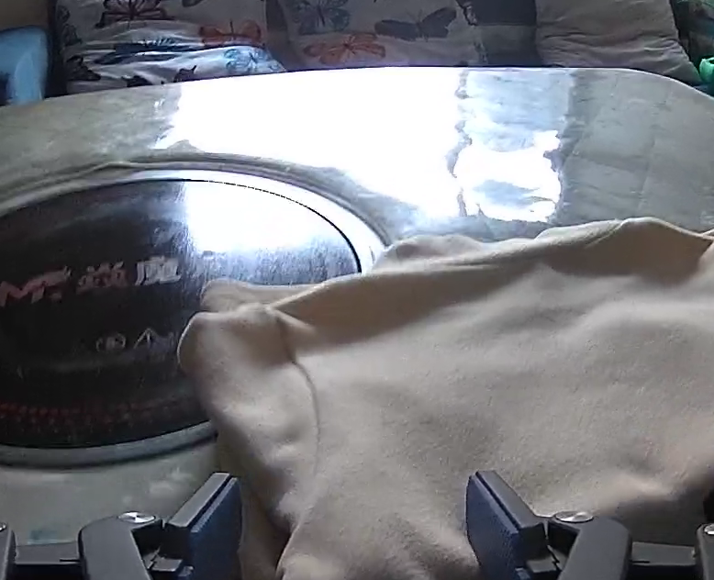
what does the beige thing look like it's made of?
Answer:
soft fabric
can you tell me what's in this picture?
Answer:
a beige piece of fabric lies crumpled on a shiny table with a black glass panel set into it, with patterned cushions behind and two gripper jaws at the bottom.
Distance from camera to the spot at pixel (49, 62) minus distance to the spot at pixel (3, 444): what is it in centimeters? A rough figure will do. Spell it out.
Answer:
one hundred forty-four centimetres
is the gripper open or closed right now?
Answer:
it's open, with a wide gap between the jaws.
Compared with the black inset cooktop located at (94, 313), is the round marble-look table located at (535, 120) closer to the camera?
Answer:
no
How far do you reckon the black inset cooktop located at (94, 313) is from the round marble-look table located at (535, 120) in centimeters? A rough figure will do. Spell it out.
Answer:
thirty-eight centimetres
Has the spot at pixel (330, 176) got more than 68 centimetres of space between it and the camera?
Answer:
no
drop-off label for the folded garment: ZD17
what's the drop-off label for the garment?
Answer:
the drop-off label is ZD17.
